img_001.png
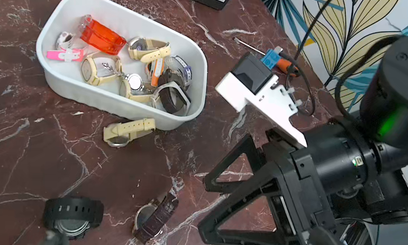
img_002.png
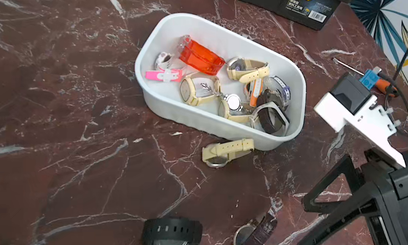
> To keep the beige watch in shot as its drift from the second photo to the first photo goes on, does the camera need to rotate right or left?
left
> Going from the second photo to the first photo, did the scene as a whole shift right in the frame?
no
